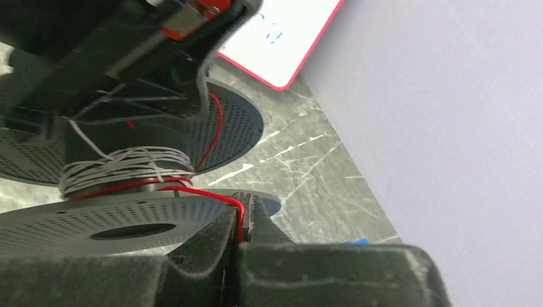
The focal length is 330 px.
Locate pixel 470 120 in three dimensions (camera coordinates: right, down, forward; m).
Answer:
(0.349, -0.057, 0.580)

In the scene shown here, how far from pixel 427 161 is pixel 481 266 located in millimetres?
225

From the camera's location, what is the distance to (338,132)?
29.70 inches

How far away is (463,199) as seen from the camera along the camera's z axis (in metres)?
0.621

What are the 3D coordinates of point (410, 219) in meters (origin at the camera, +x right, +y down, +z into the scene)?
(0.295, 0.140, 0.698)

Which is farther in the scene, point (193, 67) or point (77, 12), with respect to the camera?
point (193, 67)

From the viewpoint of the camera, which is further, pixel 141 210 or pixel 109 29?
pixel 141 210

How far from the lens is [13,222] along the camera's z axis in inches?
5.55

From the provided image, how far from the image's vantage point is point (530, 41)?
50.3 cm

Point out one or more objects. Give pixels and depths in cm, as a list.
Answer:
- spool [49, 228]: 15.7 cm

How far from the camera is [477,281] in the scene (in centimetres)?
64.2

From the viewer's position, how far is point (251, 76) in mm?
662

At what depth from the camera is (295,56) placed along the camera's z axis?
0.617 meters

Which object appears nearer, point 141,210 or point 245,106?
point 141,210

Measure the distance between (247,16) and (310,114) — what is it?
0.641 m

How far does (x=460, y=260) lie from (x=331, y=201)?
286mm

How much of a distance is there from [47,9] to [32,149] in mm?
143

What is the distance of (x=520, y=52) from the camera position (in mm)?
514
